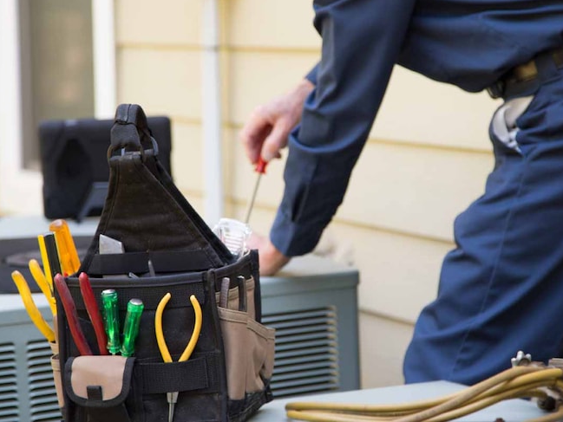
I'd like to know the distance between the screwdriver with red handle at (256, 185) and the red handled tool at (71, 315). In cm, please. Roughly is fine. Leave out the unit.
Answer: 113
Need depth of the green handled screwdriver at (111, 319) from the camera. In cm, please. Roughly is fine. Leave out the unit.
Answer: 218
How much distance separates the camera from the tool bag strap at (148, 203) (cm)? Roughly is fine. Leave out the unit.
Answer: 220
Compute the depth of the screwdriver with red handle at (256, 185) in camera coordinates. In cm, please. Roughly is fine. Leave out the unit.
Answer: 329
Is the trouser leg at (542, 225) out past 600 cm from the camera?
Answer: nope
Tell me how far into the scene the red handled tool at (71, 315) sits, measured from the camera. In cm, please. Roughly is fine. Leave out the unit.
Answer: 219
Let me know the depth of the surface at (278, 31). In cm, please. Roughly is fine. Leave out the unit.
Answer: 427
